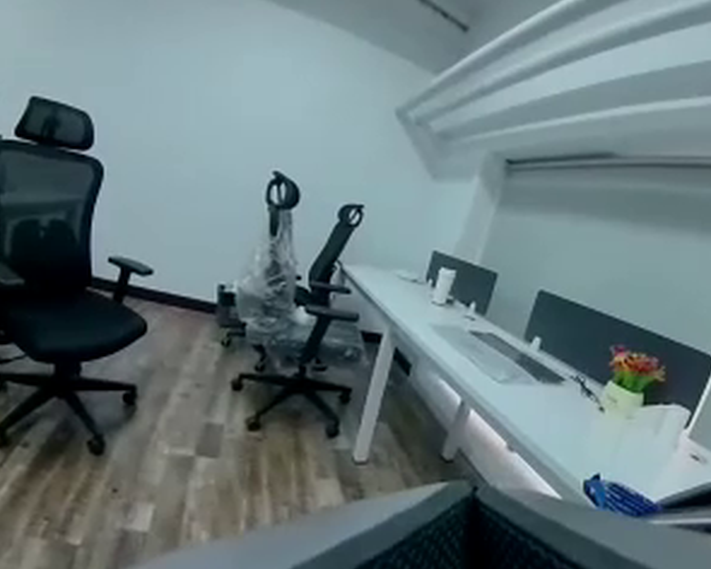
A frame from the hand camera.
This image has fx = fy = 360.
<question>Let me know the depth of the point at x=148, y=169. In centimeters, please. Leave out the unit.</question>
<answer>268.6</answer>
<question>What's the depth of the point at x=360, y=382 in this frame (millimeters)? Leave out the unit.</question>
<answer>2465</answer>
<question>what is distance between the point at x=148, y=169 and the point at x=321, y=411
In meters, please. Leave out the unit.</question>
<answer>2.194</answer>
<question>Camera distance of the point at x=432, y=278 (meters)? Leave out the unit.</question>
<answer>2.392</answer>
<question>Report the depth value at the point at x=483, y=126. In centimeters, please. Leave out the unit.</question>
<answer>243.1</answer>
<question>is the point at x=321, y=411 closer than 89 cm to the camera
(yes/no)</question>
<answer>No</answer>
